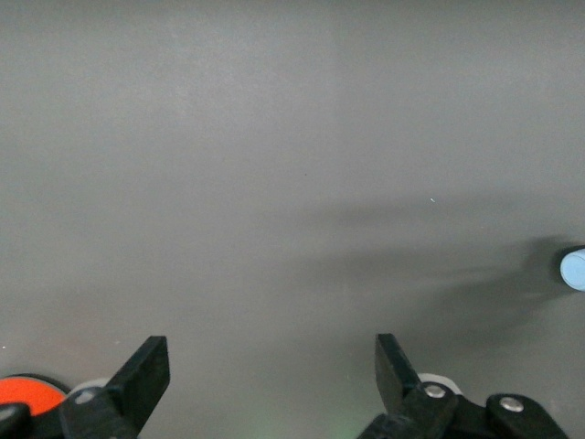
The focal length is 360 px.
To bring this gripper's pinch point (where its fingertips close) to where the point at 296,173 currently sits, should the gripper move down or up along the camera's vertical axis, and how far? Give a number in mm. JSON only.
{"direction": "up", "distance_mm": 134}

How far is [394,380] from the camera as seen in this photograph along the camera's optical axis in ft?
0.395

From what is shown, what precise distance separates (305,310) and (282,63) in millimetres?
364

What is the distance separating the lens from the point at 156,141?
495mm

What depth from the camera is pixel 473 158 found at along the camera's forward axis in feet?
1.660

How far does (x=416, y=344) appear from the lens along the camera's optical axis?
58.0cm

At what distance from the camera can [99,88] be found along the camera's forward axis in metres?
0.476

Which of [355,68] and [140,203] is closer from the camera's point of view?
[355,68]

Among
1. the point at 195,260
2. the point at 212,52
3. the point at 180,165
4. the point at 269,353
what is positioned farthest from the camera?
the point at 269,353

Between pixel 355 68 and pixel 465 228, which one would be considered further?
pixel 465 228

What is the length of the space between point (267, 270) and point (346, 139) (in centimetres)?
22.7

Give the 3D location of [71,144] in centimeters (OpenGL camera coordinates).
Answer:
(-31.5, 11.0, -49.5)

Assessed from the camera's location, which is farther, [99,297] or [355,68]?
[99,297]

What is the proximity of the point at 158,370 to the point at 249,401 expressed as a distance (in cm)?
52.4

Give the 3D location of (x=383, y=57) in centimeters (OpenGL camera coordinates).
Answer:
(11.8, 22.2, -47.1)

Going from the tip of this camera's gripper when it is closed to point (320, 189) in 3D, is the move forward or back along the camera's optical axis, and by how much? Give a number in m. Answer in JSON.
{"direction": "forward", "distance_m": 0.350}

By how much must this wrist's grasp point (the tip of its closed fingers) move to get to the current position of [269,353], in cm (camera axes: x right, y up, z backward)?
(-3.3, -15.1, -41.7)

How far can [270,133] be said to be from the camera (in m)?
0.494

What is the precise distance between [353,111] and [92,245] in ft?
1.415

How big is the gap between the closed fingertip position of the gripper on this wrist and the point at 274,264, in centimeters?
37.9

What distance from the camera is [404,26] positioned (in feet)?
1.515

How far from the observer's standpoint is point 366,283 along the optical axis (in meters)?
0.552

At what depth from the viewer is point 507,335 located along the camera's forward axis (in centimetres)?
57.8

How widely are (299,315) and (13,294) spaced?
0.449m

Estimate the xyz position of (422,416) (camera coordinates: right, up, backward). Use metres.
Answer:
(0.034, -0.052, -0.094)

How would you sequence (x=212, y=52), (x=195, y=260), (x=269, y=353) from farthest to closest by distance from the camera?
1. (x=269, y=353)
2. (x=195, y=260)
3. (x=212, y=52)

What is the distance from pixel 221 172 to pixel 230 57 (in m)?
0.154
